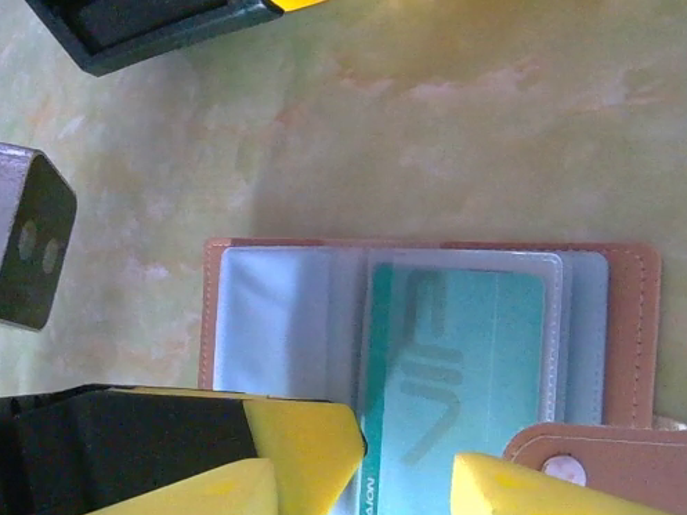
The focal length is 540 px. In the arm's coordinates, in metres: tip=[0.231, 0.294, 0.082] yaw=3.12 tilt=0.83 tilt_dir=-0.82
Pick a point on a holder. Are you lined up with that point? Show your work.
Holder: pixel (633, 341)
Going straight down, the gripper lands at: (500, 431)
Error right in the image ≈ 0.032 m
Error up in the image ≈ 0.023 m
Image right, in the arm's axes = (cos(yaw), sin(yaw)) = (cos(3.12), sin(3.12)) = (-1.000, 0.022)
Image up, in the arm's axes = (-sin(yaw), cos(yaw)) = (-0.022, -1.000)
Move = error right × image right + error up × image up = 0.032 × (-1.000, 0.022) + 0.023 × (-0.022, -1.000) = (-0.033, -0.022) m
New position = tip + move = (0.231, 0.294) + (-0.033, -0.022) = (0.198, 0.272) m
Length of the move = √((-0.033)² + (-0.022)²) = 0.040 m
Lined up (within 0.02 m)? 0.040 ≥ 0.02, so no
